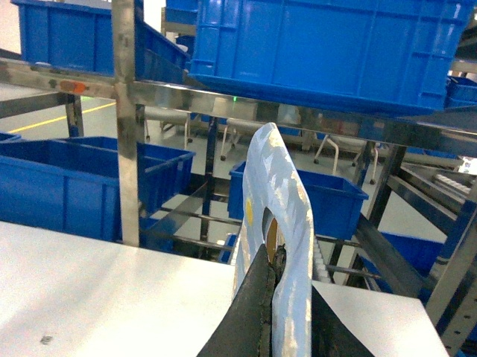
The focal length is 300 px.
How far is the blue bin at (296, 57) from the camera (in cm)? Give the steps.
Actual span ≈ 39.6 cm
Opposite edges: (193, 57), (452, 57)
Apparent span = 452 − 193 = 259 px
Depth = focal length × actual span / apparent span = 300 × 39.6 / 259 = 45.9 cm
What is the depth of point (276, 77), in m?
0.473
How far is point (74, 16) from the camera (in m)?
0.779
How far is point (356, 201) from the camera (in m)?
1.006
